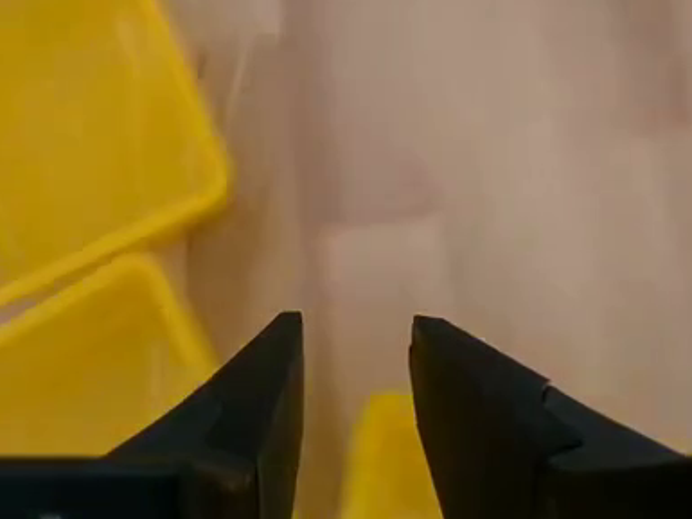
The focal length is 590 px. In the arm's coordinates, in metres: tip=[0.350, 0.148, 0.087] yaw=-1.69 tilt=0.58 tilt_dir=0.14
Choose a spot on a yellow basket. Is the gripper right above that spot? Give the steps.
Yellow basket: at (27, 151)
Where the gripper would land: (388, 340)
Gap right in the picture ≈ -0.143 m
Gap up in the picture ≈ 0.076 m
Picture right, in the arm's axes = (cos(yaw), sin(yaw)) = (cos(-1.69), sin(-1.69)) = (-0.119, -0.993)
Picture up, in the arm's axes = (-sin(yaw), cos(yaw)) = (0.993, -0.119)
Move = gap right × picture right + gap up × picture up = -0.143 × (-0.119, -0.993) + 0.076 × (0.993, -0.119) = (0.092, 0.133) m
Goal = tip + move = (0.350, 0.148) + (0.092, 0.133) = (0.442, 0.281) m
Length of the move = √(0.092² + 0.133²) = 0.162 m
Lined up (within 0.02 m)? 0.162 ≥ 0.02, so no
